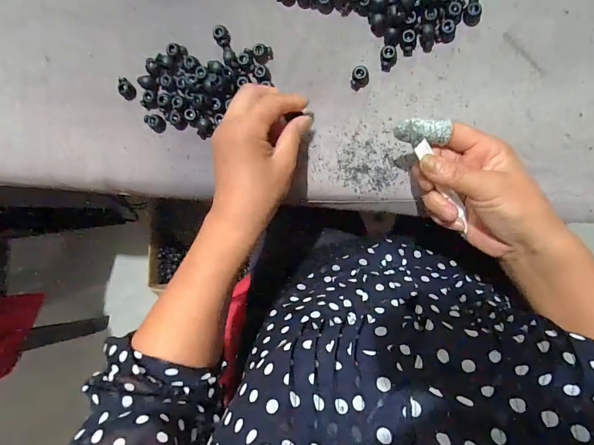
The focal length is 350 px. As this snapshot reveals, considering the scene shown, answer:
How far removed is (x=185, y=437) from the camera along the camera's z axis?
0.27 m

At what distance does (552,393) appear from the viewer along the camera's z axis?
0.18 meters

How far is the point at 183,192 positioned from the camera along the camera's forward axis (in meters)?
0.38

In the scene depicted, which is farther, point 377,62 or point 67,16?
point 67,16

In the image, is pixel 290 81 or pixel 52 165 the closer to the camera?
pixel 290 81

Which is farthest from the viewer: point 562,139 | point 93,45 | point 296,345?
point 93,45

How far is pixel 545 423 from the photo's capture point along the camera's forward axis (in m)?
0.17

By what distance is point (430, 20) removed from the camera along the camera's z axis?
1.039 ft

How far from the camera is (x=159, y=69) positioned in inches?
14.74

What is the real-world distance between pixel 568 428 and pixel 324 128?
0.29m

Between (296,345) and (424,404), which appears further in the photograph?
(296,345)

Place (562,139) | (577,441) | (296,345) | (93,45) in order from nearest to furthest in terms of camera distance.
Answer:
(577,441), (296,345), (562,139), (93,45)

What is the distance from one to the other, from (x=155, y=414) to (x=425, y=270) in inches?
10.55

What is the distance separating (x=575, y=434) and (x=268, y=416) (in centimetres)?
16.3

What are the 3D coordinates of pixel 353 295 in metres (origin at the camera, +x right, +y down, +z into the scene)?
(0.055, 0.070, 0.328)

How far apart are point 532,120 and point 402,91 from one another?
0.405 ft

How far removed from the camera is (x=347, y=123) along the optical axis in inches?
13.57

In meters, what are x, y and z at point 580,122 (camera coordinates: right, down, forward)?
(0.264, -0.093, 0.303)

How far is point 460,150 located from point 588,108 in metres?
0.14

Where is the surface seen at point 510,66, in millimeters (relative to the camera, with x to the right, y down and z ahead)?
(201, -146, 311)

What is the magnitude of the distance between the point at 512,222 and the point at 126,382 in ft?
1.08

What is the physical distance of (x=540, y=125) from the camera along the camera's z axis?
12.11 inches

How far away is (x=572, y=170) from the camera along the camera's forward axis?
0.994ft
